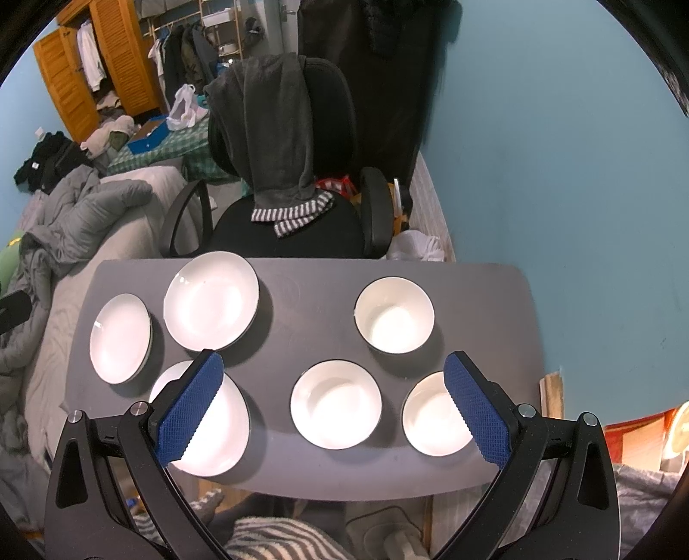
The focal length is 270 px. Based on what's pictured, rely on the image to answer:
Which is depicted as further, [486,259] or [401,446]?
[486,259]

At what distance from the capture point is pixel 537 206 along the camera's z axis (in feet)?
1.277

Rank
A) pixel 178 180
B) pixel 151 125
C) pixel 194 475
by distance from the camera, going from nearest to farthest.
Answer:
pixel 194 475 → pixel 178 180 → pixel 151 125

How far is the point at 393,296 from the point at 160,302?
0.440m

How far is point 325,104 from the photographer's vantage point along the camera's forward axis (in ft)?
2.043

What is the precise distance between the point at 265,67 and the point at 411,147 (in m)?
0.699

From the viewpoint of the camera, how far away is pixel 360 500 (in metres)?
0.279

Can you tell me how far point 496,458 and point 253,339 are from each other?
38.9 cm

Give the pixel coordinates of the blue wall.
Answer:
(560,172)

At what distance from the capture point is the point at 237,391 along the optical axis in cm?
33.6

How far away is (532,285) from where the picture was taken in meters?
0.438

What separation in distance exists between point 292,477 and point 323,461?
0.053 m

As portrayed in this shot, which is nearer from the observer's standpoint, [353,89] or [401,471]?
[401,471]

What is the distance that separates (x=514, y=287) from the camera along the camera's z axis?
441 millimetres

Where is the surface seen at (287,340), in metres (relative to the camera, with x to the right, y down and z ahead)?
(-0.075, 0.098, 0.401)

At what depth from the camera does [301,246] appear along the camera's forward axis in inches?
31.16

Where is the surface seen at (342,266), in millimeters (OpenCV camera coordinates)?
(15, -21, 463)

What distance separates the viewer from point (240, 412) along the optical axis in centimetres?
32.5
